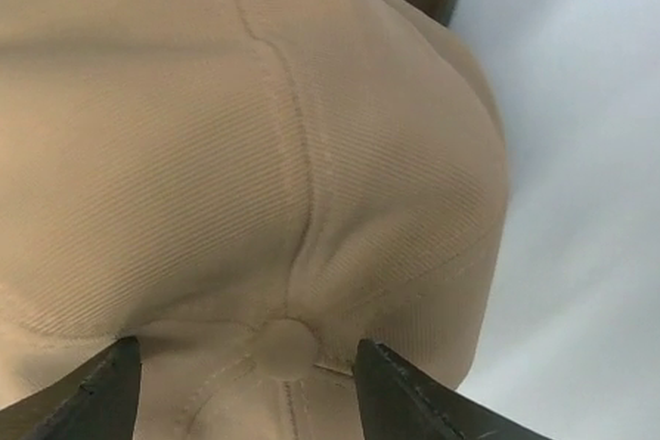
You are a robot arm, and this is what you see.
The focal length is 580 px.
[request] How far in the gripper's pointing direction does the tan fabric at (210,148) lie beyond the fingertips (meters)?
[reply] Approx. 0.019 meters
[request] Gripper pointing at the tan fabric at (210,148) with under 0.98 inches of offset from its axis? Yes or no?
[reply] No
